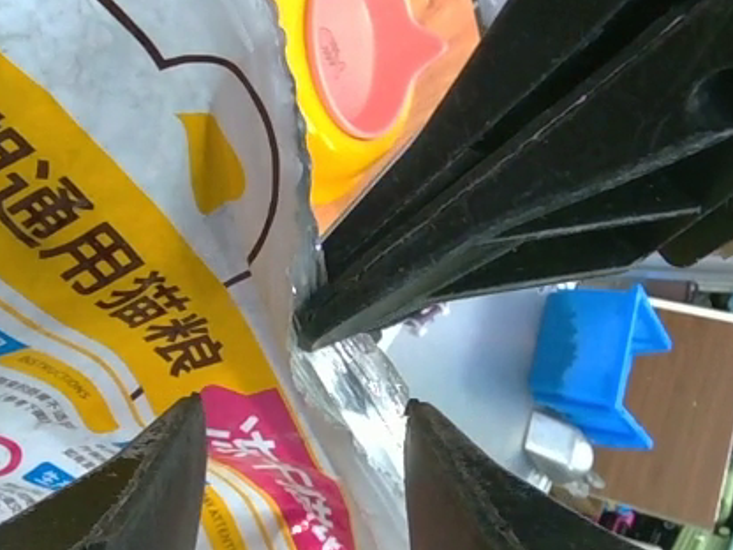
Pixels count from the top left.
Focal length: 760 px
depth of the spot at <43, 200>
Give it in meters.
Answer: 0.131 m
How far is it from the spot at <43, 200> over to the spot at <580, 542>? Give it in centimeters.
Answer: 10.3 cm
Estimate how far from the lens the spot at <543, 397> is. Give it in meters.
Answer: 0.948 m
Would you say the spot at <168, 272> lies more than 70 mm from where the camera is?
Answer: yep
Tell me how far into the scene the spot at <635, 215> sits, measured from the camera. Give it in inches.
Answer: 5.9 in
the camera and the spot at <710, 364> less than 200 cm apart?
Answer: nope
